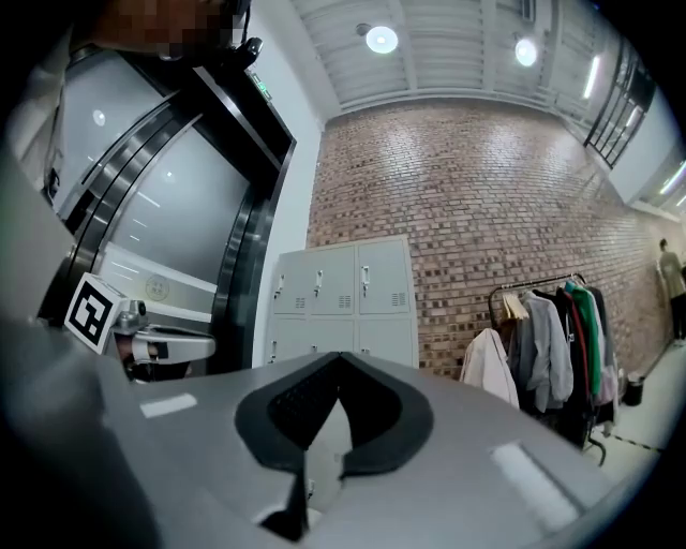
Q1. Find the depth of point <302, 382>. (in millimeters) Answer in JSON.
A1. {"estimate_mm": 62}

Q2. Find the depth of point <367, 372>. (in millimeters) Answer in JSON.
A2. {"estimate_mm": 69}

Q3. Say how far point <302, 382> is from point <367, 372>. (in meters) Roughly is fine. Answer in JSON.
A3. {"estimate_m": 0.03}

